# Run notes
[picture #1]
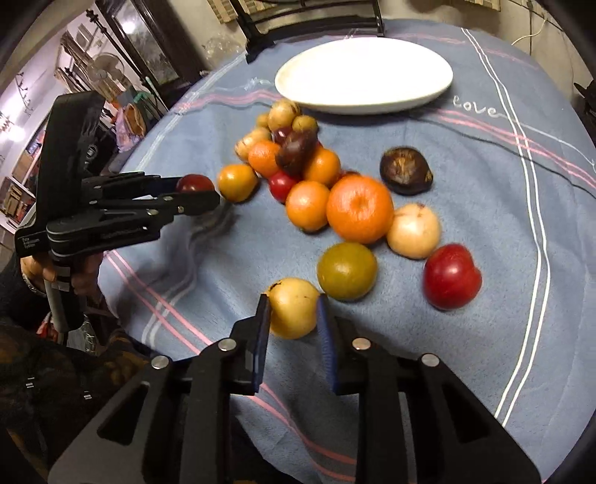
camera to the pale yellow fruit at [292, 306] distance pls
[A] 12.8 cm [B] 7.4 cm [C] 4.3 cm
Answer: A
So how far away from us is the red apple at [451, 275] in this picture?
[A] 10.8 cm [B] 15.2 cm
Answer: A
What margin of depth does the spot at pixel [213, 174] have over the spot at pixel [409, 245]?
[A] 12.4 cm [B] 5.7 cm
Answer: A
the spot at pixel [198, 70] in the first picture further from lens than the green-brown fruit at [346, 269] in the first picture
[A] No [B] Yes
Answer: B
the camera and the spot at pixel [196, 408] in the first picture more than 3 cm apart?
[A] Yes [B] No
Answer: A
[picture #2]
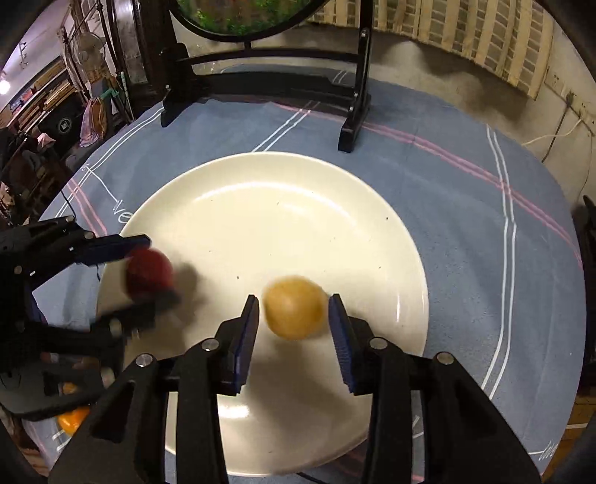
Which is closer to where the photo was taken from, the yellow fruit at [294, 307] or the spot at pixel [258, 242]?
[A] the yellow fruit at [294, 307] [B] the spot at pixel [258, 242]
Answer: A
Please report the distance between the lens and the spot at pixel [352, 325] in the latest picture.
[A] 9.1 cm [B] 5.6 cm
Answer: A
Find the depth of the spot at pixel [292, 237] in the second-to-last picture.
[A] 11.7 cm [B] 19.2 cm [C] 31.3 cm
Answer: B
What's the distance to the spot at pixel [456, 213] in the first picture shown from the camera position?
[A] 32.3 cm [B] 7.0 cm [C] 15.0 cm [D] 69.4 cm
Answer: C
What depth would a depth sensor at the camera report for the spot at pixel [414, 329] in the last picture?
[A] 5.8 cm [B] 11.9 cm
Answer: B
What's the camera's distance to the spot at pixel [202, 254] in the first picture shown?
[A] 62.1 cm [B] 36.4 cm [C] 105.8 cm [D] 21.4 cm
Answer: D
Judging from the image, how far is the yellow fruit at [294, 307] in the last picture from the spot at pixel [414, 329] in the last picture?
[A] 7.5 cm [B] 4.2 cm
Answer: A
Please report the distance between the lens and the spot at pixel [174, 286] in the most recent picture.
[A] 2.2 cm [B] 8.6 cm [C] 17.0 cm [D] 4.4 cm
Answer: C
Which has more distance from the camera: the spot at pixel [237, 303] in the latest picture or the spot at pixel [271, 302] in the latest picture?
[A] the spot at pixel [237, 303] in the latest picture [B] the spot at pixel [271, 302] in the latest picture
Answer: A
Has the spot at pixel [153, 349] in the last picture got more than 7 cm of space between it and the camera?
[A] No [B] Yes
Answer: B
